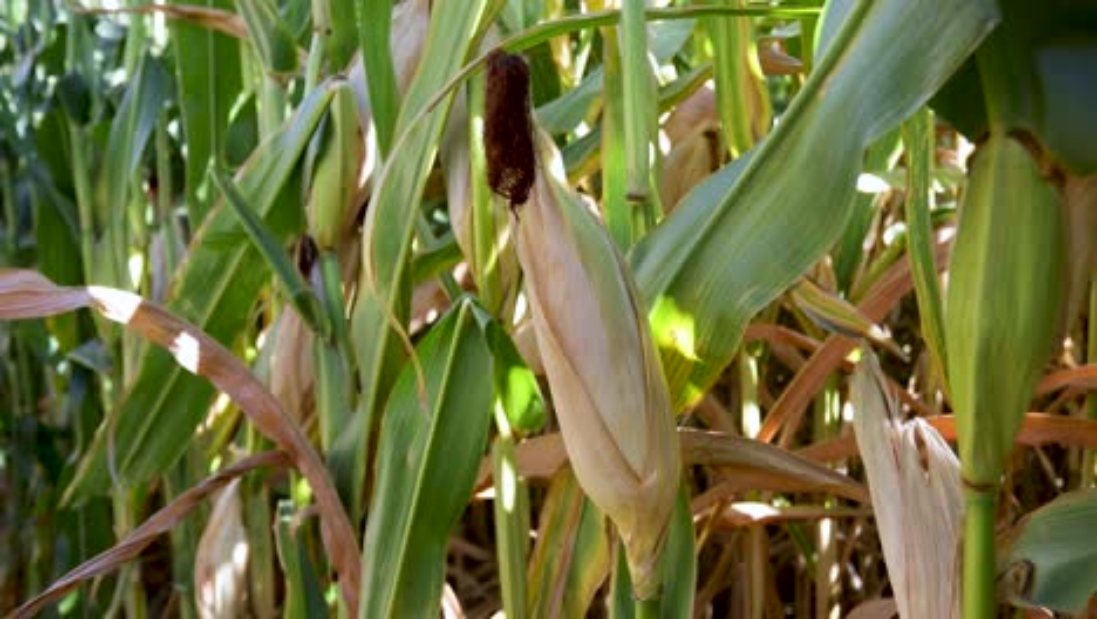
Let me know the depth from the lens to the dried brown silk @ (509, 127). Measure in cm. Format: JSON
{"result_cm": 117.9}
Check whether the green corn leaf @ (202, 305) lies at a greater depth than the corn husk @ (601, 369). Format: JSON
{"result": true}
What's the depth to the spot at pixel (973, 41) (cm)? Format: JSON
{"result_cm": 114.9}
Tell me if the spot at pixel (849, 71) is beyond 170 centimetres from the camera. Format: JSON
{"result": false}
